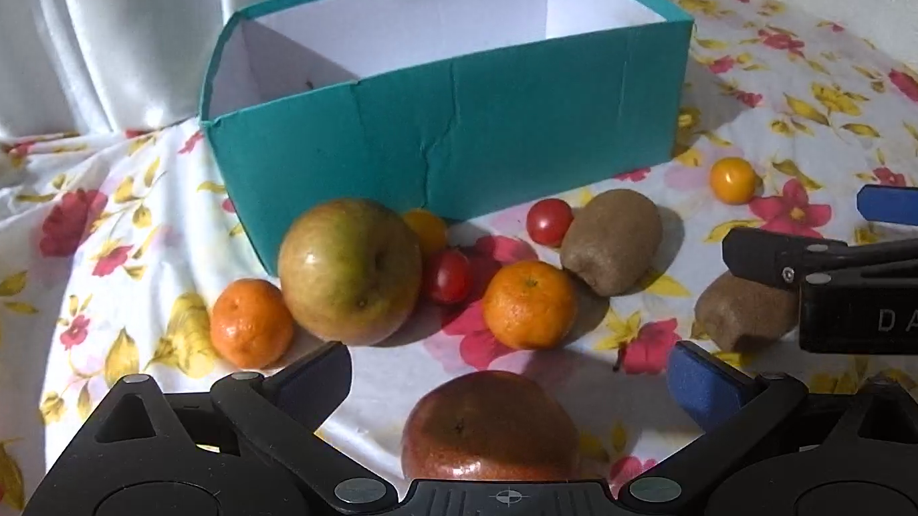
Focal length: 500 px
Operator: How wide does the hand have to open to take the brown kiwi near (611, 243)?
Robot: 4.7 centimeters
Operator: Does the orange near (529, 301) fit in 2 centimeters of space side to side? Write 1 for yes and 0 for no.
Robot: 0
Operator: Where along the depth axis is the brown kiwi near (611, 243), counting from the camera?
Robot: Estimated at 24.6 centimeters.
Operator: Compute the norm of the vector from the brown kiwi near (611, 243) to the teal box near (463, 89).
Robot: About 10.8 centimeters apart.
